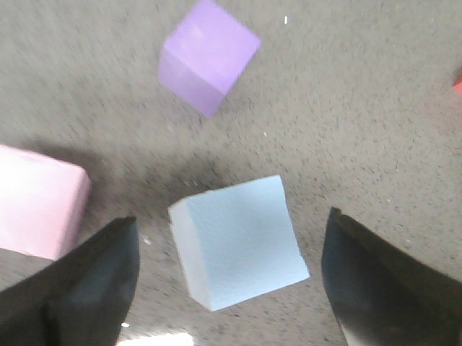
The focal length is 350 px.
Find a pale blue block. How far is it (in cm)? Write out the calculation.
Pixel: (234, 237)
Endpoints: (221, 189), (253, 296)
Apparent size = √((253 − 221)² + (296 − 189)²) = 112 px
Real size ≈ 5.9 cm
Distance = focal length × real size / apparent size = 350 × 5.9 / 112 = 18.4 cm
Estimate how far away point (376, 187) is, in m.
0.370
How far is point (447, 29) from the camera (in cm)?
45.3
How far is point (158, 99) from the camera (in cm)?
32.3
